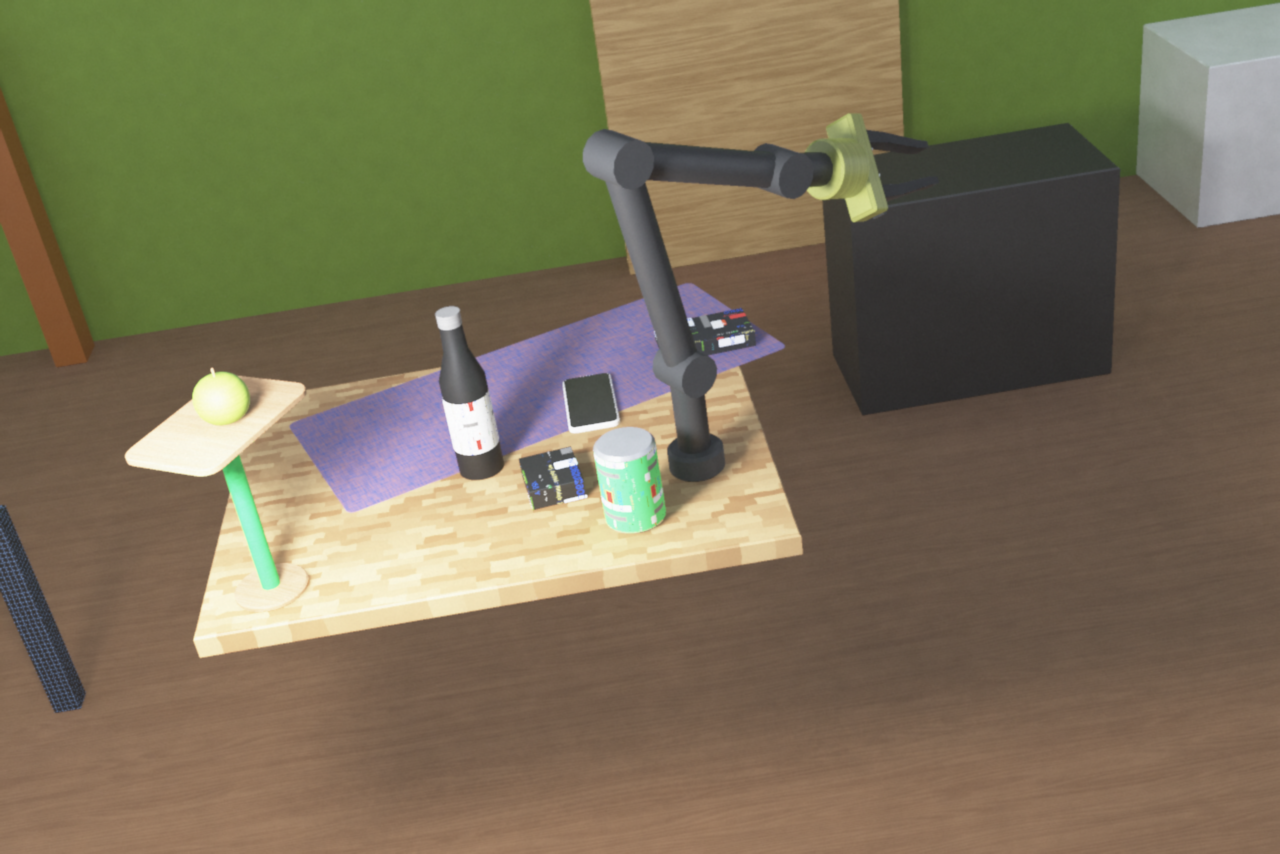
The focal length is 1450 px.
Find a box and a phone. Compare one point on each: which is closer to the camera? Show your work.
Box: pixel (552, 478), depth ~ 182.1 cm
Phone: pixel (590, 403), depth ~ 200.9 cm
Compare the depths: 182.1 < 200.9
Answer: box
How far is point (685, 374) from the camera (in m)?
1.738
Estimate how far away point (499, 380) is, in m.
2.117
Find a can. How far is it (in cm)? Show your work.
Position in the image: (630, 480)
Edge pixels: (621, 428), (639, 532)
Size in the image = sqrt((639 - 621)**2 + (532 - 428)**2) = 106 px
Real size ~ 12.5 cm
Distance = focal length * real size / size in the image = 1450 * 12.5 / 106 = 171.0 cm
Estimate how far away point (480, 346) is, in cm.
427.2
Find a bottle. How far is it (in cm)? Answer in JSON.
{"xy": [467, 402], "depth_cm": 183.2}
